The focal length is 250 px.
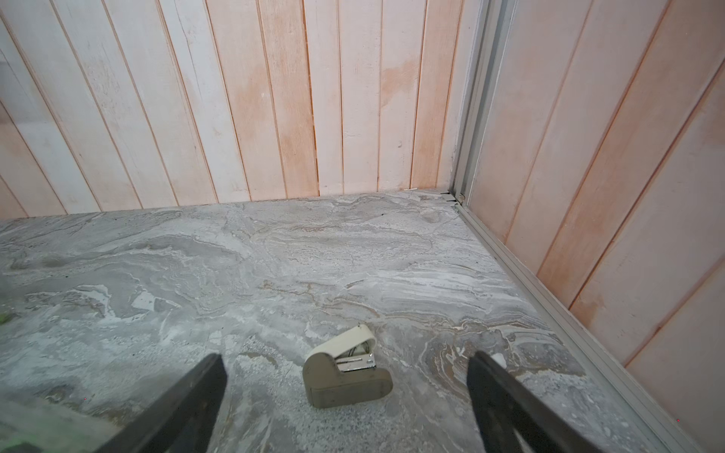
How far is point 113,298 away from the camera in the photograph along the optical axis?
0.964 ft

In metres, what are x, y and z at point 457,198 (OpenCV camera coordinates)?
(0.208, -0.045, 0.481)

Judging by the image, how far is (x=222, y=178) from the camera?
486 millimetres

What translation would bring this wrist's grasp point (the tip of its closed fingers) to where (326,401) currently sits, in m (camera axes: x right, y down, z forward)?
(-0.016, 0.073, 0.093)

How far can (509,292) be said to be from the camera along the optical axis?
10.84 inches

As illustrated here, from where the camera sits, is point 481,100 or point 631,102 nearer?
point 631,102

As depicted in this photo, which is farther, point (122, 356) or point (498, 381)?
point (122, 356)

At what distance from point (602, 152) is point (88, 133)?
728 mm

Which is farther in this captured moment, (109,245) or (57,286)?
(109,245)

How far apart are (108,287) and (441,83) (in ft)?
1.81

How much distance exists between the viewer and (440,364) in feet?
0.70

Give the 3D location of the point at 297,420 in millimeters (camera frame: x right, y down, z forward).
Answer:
(-37, 136, 187)

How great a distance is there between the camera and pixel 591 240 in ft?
0.92

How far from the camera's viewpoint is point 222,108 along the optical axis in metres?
0.43

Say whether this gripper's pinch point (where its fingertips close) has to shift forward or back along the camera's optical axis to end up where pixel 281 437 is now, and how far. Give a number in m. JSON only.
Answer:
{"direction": "forward", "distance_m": 0.084}

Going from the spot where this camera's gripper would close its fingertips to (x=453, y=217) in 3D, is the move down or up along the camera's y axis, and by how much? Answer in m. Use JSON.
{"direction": "up", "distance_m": 0.059}

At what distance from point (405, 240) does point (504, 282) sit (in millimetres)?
128

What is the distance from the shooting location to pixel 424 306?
264mm

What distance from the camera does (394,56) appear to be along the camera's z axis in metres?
0.41

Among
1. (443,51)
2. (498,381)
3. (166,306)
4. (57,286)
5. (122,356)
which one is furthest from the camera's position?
(443,51)

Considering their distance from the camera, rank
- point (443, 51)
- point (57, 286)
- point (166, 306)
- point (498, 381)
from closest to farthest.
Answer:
point (498, 381)
point (166, 306)
point (57, 286)
point (443, 51)

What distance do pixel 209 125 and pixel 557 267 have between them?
560mm

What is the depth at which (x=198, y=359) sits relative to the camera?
0.23 meters

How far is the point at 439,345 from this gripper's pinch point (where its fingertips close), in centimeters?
16.6

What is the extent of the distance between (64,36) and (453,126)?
61.9 centimetres

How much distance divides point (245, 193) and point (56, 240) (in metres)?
0.29

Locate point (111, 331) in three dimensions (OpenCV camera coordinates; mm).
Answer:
(-239, 103, 256)
